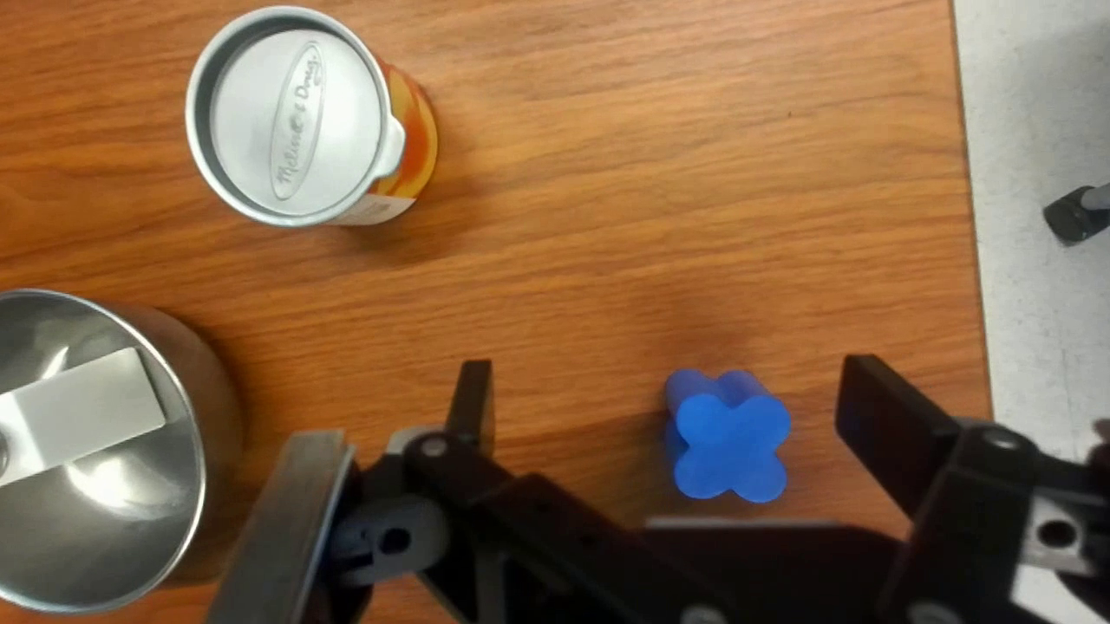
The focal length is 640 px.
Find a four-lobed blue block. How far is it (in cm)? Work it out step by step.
Pixel: (731, 446)
Endpoints: (668, 434), (787, 438)
Apparent size = √((787 − 668)² + (438 − 434)²) = 119 px
True size ≈ 4.0 cm
Depth = focal length × true size / apparent size = 640 × 4.0 / 119 = 21.5 cm
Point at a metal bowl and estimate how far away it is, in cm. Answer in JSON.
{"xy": [213, 415], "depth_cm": 22.9}
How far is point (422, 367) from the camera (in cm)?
25.9
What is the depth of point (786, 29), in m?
0.23
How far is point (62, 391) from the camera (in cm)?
22.9
